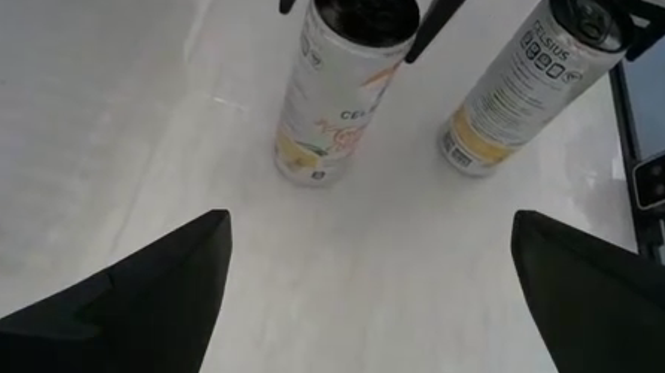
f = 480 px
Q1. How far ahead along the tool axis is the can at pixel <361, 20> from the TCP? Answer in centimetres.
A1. 14.5

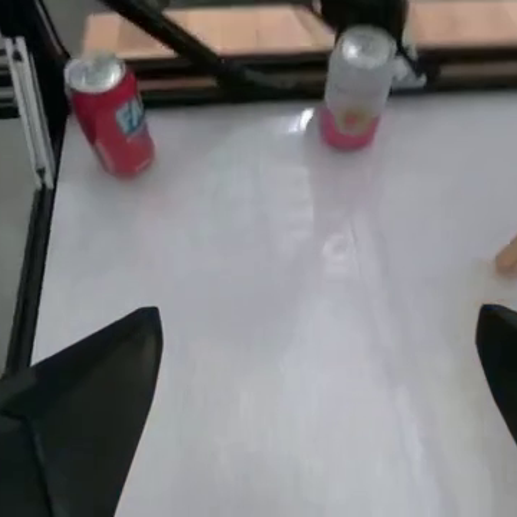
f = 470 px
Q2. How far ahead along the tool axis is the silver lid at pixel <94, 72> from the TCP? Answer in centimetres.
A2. 35.3

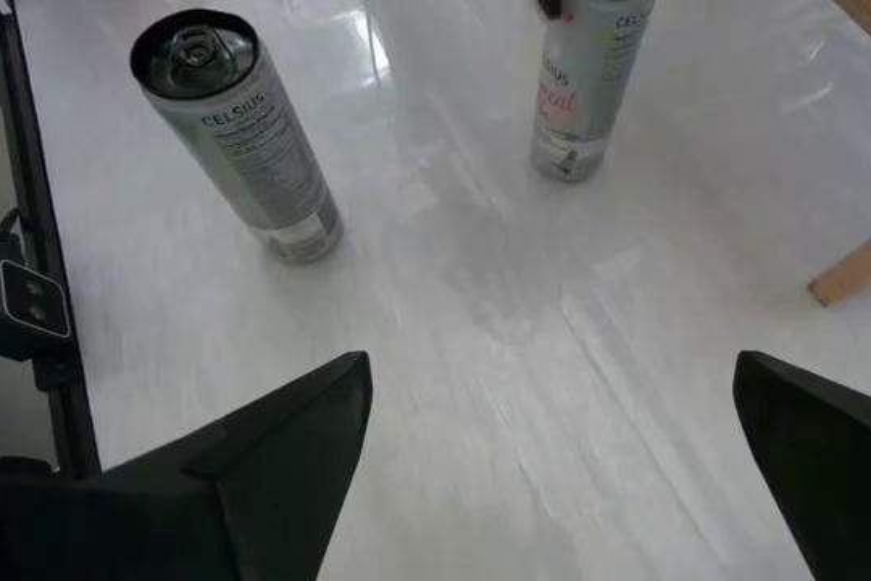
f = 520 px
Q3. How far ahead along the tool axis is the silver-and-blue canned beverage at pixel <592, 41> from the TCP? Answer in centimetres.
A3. 21.3

